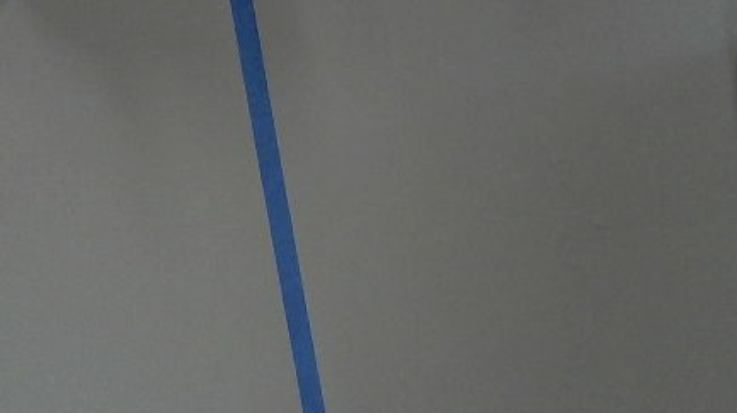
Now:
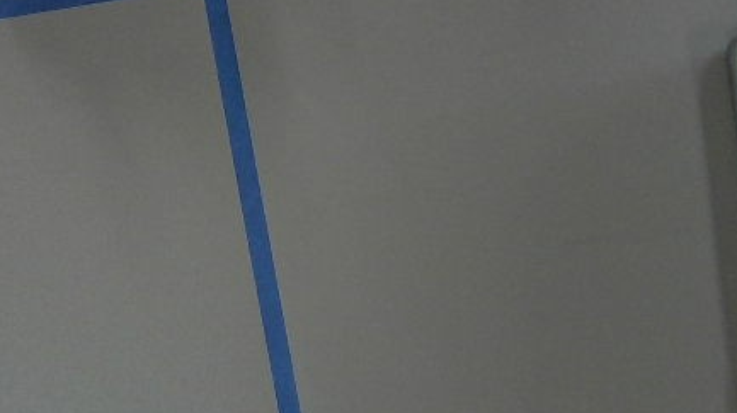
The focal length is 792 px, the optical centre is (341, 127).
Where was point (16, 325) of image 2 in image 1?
[32, 310]
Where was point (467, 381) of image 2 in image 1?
[494, 368]
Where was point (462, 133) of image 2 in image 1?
[491, 114]
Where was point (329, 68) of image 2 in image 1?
[354, 47]
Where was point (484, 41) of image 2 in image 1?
[515, 19]
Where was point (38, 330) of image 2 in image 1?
[55, 316]
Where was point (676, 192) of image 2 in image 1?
[711, 176]
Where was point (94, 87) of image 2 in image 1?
[112, 65]
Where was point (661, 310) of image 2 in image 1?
[693, 296]
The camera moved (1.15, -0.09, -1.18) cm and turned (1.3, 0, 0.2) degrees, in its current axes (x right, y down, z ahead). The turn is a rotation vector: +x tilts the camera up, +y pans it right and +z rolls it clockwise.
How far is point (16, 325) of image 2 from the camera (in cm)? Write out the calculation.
Match in image 1: (32, 310)
Lens distortion: small
Corrected for the turn = (32, 310) rotated by (-1.3, 0, -0.2) degrees = (31, 330)
Shift in x = 31 - 16 = 15 px
Pixels from centre = 31 - 341 = -310 px
Depth = (focal length * move right - pixels from centre * move ahead) / shift = (792 * 1.15 - (-310) * (-1.18)) / 15 = (910.8 - 365.8) / 15 = 545 / 15 = 36.3 cm
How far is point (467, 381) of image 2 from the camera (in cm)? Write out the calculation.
Match in image 1: (494, 368)
Lens distortion: small
Corrected for the turn = (494, 368) rotated by (-1.3, 0, -0.2) degrees = (496, 387)
Shift in x = 496 - 467 = 29 px
Pixels from centre = 496 - 341 = 155 px
Depth = (focal length * move right - pixels from centre * move ahead) / shift = (792 * 1.15 - 155 * (-1.18)) / 29 = (910.8 - (-182.9)) / 29 = 1093.7 / 29 = 37.7 cm
